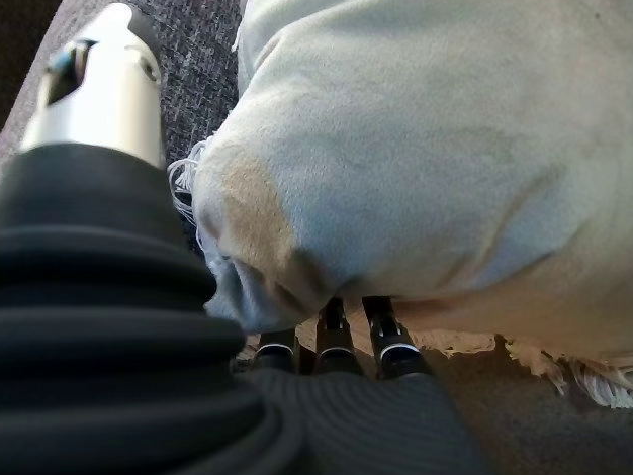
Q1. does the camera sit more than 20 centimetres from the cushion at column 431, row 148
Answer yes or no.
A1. no

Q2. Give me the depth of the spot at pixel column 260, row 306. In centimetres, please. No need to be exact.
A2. 10 centimetres or so.

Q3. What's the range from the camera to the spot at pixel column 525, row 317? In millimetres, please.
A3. The depth is 141 millimetres.

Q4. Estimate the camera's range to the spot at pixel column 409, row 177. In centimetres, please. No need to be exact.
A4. Looks like 9 centimetres.

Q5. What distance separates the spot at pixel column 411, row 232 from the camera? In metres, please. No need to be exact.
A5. The depth is 0.09 metres.

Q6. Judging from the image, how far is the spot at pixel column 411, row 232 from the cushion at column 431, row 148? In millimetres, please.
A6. I'd say 25 millimetres.

